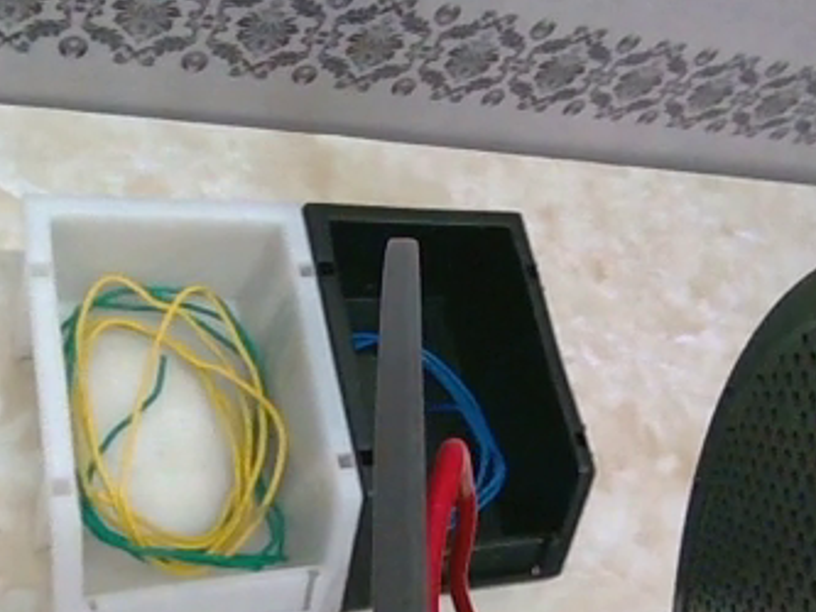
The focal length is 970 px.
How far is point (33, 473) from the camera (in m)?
0.43
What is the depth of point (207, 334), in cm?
46.5
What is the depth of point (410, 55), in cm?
52.1
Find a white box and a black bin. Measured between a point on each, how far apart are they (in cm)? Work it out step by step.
White box: at (113, 603), depth ~ 37.6 cm
Black bin: at (486, 309), depth ~ 51.1 cm
Difference across the image ~ 20.4 cm
Depth difference = 51.1 - 37.6 = 13.5 cm
Straight-line distance = sqrt(difference across the image**2 + depth difference**2) = sqrt(20.4**2 + 13.5**2) = 24.5 cm
